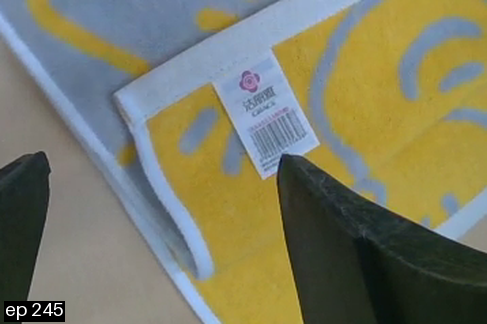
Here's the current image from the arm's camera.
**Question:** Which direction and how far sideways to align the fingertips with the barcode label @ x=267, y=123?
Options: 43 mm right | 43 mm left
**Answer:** 43 mm right

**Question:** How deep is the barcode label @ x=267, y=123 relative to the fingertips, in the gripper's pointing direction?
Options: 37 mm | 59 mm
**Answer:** 59 mm

